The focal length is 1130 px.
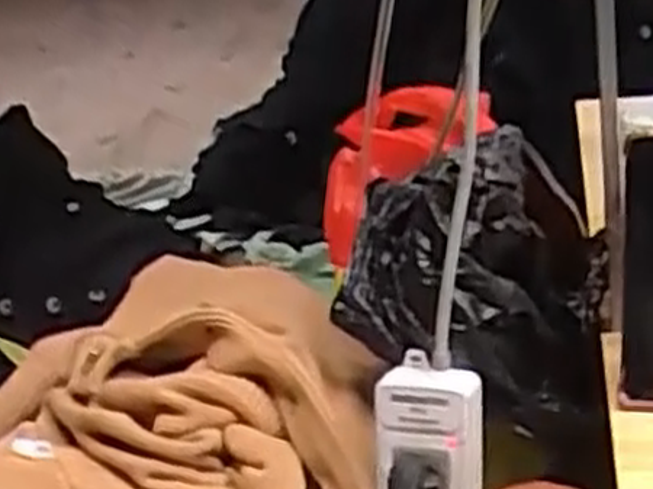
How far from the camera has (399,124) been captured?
1014mm

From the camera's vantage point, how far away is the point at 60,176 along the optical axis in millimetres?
2164

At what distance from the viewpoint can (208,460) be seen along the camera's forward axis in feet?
2.215

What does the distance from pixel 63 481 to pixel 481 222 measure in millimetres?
296

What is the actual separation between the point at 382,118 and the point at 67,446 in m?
0.451

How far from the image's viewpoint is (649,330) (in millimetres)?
1151

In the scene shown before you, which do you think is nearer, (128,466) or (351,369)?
(128,466)

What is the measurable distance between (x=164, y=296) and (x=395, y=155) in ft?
0.879

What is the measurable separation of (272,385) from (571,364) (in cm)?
20.8

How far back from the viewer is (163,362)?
0.751m

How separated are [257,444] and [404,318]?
0.118 meters

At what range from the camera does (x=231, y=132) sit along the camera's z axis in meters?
2.731

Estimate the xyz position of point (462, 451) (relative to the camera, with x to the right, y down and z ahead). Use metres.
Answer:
(0.080, 0.123, 0.657)

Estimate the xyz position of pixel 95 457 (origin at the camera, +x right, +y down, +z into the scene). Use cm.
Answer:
(-14.0, 12.9, 68.4)

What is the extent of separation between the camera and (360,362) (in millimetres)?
765

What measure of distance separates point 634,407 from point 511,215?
0.478ft

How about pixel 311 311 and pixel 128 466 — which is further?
pixel 311 311

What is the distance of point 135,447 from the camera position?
0.676 metres

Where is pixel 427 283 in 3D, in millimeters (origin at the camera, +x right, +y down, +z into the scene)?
(60, 23, 666)

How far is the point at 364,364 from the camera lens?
29.87 inches
